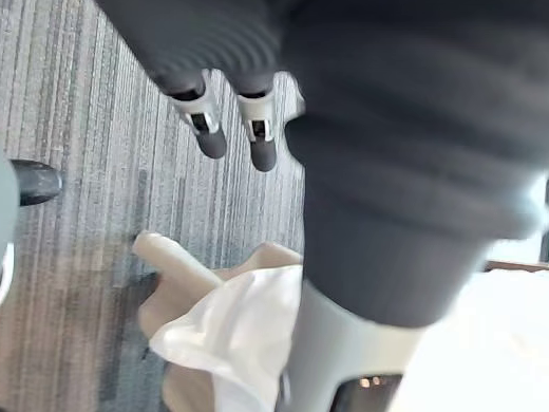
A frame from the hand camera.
> What is the depth value of the spot at pixel column 122, row 347 (centimeters)?
57.6 centimeters
> What is the depth value of the spot at pixel column 112, row 336 (centimeters)?
56.7 centimeters
> What is the depth value of the spot at pixel column 11, row 82 (centimeters)?
48.7 centimeters
> What is the depth value of the spot at pixel column 205, row 163 (centimeters)?
64.9 centimeters
> What is the depth value of the spot at pixel column 98, row 202 (centimeters)?
55.2 centimeters
> What is the depth value of the spot at pixel column 14, row 36 (centimeters)?
48.6 centimeters
> Distance of the spot at pixel column 307, row 226 from camera < 4 centimeters? Write 1 for yes and 0 for no.
0
> Estimate how far the spot at pixel column 98, row 202 lies from the spot at pixel column 205, row 163 in the physical scene. Answer in centimeters.
19.6 centimeters
